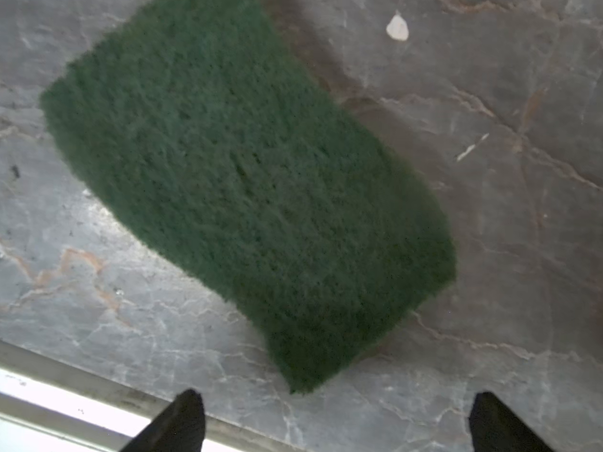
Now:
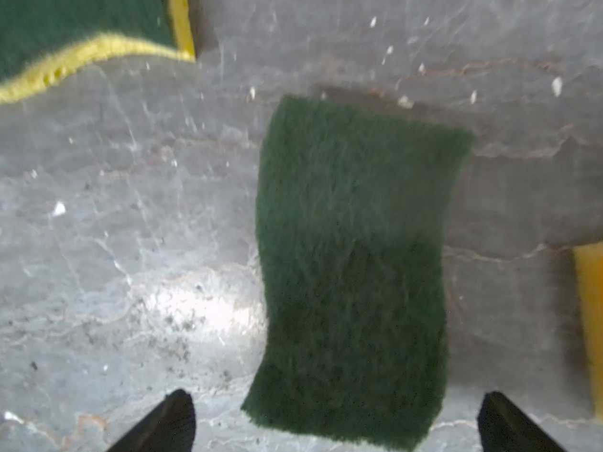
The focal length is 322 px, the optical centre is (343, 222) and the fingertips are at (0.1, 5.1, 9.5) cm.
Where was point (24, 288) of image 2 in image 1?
[17, 63]
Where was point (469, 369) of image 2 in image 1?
[530, 293]
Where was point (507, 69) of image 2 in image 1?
out of view
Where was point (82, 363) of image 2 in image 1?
[83, 184]
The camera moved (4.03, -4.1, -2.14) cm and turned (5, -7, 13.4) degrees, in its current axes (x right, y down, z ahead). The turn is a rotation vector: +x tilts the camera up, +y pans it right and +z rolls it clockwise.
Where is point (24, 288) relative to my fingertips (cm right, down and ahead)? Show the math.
In image 1: (17, 63)
Lens distortion: small, but non-square pixels can throw off triangulation
Estimated depth: about 13.8 cm
Right of the camera = (x - centre x) * depth / focal length = (24 - 343) * 13.8 / 322 = -13.7 cm
Down from the camera = (y - centre y) * depth / focal length = (288 - 222) * 13.8 / 322 = 2.8 cm
From the fingertips = (right, down, depth) - fingertips = (-13.7, 2.8, 13.8) - (0.1, 5.1, 9.5) = (-13.8, -2.3, 4.3) cm
Would the fingertips close on that exact spot? no
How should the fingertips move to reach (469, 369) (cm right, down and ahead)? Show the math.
In image 1: (530, 293)
Lens distortion: small
Without the rotation = (530, 293) rotated by (-5, 7, -13.4) degrees = (607, 275)
Parallax in x = 607 - 469 = 138 px
Pixels from centre = 607 - 343 = 264 px
Depth = (focal length * move right - pixels from centre * move ahead) / parallax = (322 * 4.03 - 264 * (-2.14)) / 138 = (1297.66 - (-564.96)) / 138 = 1862.62 / 138 = 13.5 cm
Right of the camera: about 5.3 cm
Down from the camera: about 5.8 cm
From the fingertips = (right, down, depth) - fingertips = (5.3, 5.8, 13.5) - (0.1, 5.1, 9.5) = (5.2, 0.7, 4.0) cm
Would the fingertips close on that exact spot? no
